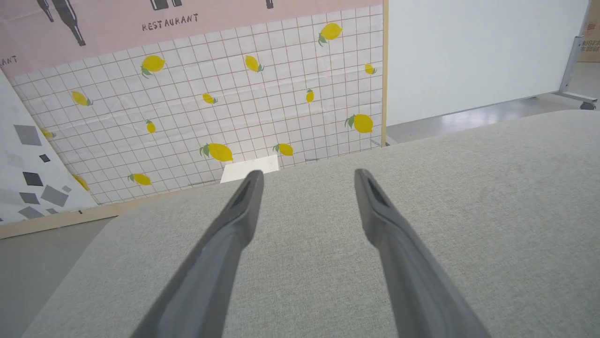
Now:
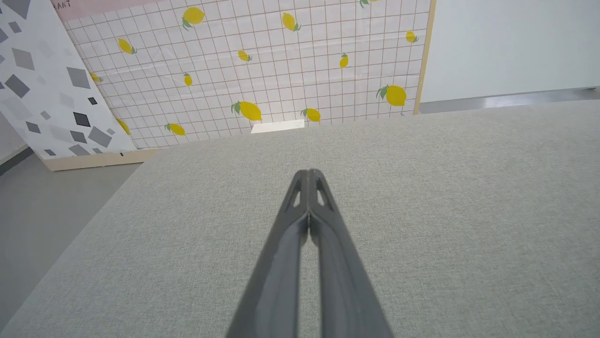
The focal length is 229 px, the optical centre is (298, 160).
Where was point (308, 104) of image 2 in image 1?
[280, 140]
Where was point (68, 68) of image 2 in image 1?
[16, 126]
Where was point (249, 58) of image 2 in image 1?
[215, 100]
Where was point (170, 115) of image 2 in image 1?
[133, 165]
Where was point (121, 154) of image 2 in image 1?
[79, 212]
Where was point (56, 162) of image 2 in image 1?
[4, 228]
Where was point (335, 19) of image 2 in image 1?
[297, 58]
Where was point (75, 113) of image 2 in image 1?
[25, 173]
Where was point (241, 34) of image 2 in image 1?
[204, 78]
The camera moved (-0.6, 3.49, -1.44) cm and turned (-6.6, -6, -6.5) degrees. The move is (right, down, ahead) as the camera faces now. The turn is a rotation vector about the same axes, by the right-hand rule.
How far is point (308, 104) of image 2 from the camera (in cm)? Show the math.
Match in image 1: (280, 140)
Lens distortion: small
With the camera's turn undone = (280, 140) rotated by (6.6, 6, 6.5) degrees = (308, 113)
Parallax in y = 113 - 104 = 9 px, too small to triangulate
Depth ≈ 93.8 cm
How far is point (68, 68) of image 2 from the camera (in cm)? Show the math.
Match in image 1: (16, 126)
Lens distortion: too large to triangulate
Depth ≈ 83.6 cm
